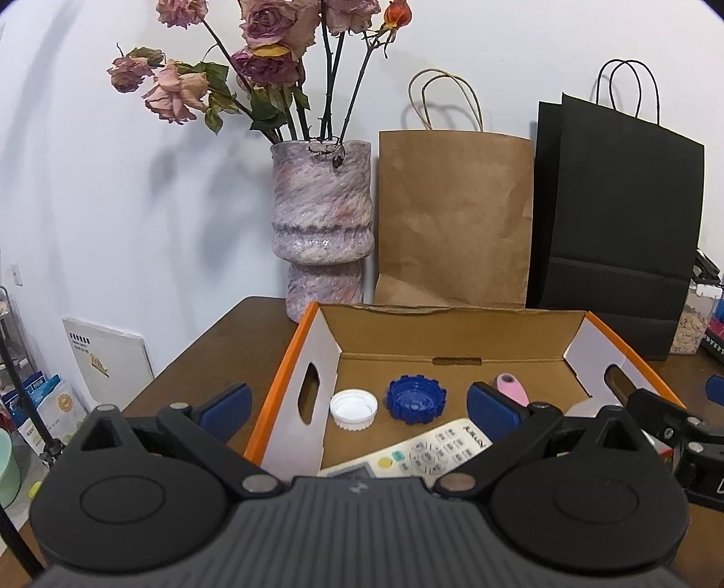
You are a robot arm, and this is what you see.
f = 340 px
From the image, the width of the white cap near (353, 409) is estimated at 0.041 meters.
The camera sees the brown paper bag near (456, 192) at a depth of 0.399 meters.
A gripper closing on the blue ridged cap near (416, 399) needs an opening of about 0.054 meters.
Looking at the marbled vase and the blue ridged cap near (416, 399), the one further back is the marbled vase.
